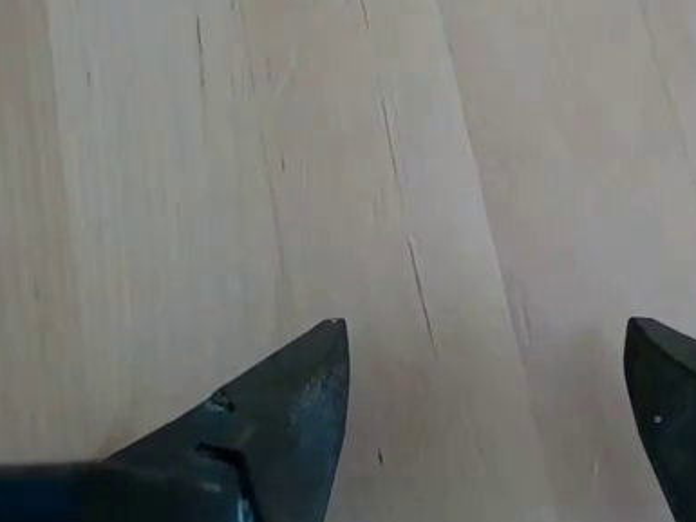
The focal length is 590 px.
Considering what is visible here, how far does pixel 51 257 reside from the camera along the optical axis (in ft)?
0.438

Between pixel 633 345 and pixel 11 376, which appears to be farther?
pixel 11 376

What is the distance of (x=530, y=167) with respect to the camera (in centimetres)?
11.9

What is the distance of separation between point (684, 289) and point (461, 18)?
0.075 metres

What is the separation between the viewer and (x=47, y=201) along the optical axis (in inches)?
5.35

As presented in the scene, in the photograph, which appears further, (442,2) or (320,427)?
(442,2)

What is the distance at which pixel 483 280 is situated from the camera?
0.117 metres

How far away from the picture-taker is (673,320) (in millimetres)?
110

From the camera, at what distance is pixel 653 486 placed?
10.6 cm

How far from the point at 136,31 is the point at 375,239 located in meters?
0.074

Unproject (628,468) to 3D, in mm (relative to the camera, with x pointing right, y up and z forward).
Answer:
(54, -40, 107)

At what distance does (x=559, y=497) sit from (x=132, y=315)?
0.094 meters

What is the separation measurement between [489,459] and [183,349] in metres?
0.066

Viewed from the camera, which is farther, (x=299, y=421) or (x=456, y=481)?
(x=456, y=481)

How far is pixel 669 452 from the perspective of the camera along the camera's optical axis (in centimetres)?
8.3

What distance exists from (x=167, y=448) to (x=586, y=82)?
10.7 centimetres

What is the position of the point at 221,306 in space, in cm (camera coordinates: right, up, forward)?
(-2.5, -0.9, 12.6)

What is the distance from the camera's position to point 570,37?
0.401 ft

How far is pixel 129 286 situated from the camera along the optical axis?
13.0cm

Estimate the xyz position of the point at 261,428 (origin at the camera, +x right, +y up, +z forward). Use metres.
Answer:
(-0.009, -0.019, 0.067)
